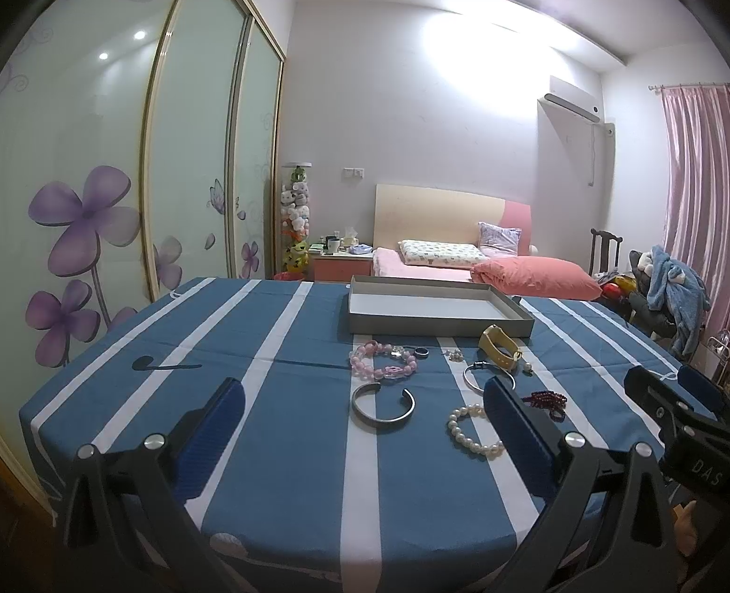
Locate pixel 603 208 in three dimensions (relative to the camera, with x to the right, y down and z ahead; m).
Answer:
(2.715, -1.019, 2.335)

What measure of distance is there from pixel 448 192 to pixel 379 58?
4.665ft

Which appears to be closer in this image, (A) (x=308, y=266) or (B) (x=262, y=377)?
(B) (x=262, y=377)

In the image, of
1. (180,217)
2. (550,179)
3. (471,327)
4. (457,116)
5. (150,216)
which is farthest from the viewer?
(550,179)

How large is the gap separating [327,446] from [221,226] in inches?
62.32

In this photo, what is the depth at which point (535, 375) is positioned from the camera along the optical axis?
13.62 inches

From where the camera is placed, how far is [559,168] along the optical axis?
2231 millimetres

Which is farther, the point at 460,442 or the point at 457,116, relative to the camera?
the point at 457,116

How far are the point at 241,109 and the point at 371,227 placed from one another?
144.3cm

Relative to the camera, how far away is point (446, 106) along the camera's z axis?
2.085 m

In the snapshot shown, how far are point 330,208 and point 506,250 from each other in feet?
5.161

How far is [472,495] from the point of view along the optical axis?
0.600ft

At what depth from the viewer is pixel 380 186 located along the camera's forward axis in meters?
2.288

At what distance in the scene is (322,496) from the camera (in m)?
0.183

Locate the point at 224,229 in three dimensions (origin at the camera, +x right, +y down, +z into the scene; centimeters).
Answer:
(-83.1, -39.7, 152.7)

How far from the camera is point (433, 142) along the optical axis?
2.202 meters

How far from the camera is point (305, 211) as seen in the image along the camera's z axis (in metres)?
2.227

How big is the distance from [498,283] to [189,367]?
1.430 m

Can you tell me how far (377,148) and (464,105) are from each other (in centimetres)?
92.8

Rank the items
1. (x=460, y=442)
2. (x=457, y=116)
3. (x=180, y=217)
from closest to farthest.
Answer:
(x=460, y=442)
(x=180, y=217)
(x=457, y=116)

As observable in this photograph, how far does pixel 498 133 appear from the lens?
7.061ft

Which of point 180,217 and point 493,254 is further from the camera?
point 493,254

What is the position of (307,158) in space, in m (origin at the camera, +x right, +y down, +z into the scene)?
(-0.495, -1.179, 2.236)
